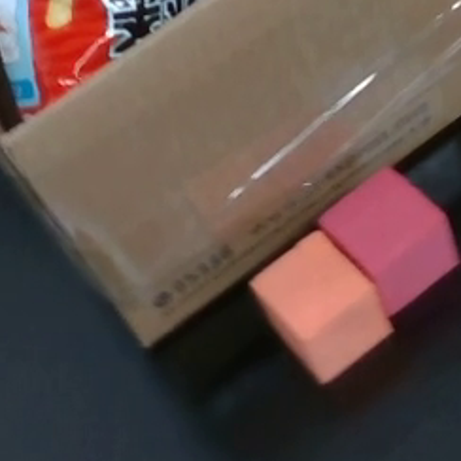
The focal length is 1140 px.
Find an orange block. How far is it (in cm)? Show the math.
Location: (322, 305)
Opposite edges: (284, 256), (362, 356)
Size in pixels = √((362 - 284)² + (356 - 256)²) = 127 px
Actual size ≈ 5.0 cm
Distance = focal length × actual size / size in pixels = 1140 × 5.0 / 127 = 44.9 cm
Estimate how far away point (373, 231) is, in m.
0.456
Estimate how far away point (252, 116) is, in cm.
44.1
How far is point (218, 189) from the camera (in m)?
0.455
